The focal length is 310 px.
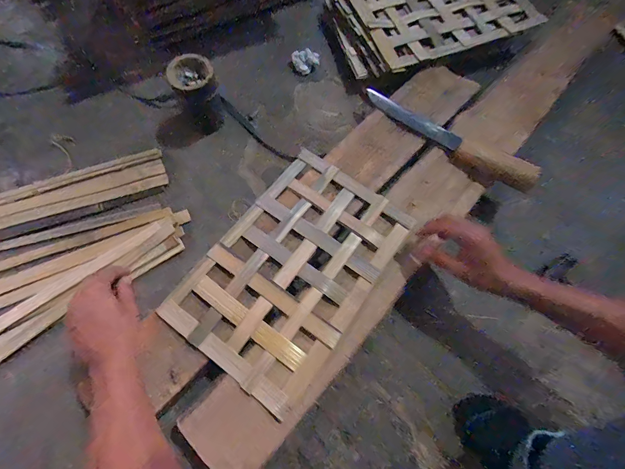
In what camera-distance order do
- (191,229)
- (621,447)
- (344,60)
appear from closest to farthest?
1. (621,447)
2. (191,229)
3. (344,60)

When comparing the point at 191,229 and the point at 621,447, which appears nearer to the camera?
the point at 621,447

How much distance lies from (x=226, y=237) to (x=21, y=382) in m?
0.383

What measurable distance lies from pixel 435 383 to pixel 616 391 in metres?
0.209

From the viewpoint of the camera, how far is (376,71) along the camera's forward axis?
0.611 metres

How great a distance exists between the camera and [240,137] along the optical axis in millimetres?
597

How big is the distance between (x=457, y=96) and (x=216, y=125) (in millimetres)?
486

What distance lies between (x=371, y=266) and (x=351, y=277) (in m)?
0.037

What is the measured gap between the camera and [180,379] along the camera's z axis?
0.434 meters

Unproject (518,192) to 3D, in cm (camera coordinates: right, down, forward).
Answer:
(34.0, -6.9, 51.1)

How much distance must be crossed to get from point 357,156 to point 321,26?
0.322 m

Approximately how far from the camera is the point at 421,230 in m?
0.442

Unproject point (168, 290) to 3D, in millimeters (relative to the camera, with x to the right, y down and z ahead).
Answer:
(-240, 93, 515)

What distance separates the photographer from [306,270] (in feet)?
1.548

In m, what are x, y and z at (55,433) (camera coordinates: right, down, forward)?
(-0.395, 0.307, 0.475)

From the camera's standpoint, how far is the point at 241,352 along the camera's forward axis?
17.10 inches

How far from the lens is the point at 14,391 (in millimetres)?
469

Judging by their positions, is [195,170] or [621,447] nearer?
[621,447]

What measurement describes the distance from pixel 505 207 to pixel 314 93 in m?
0.431

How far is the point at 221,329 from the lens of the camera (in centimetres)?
44.4

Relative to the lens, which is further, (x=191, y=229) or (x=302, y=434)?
(x=191, y=229)

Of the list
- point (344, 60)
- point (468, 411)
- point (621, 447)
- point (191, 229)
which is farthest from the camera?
point (344, 60)

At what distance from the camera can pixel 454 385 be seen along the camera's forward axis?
47.2 centimetres
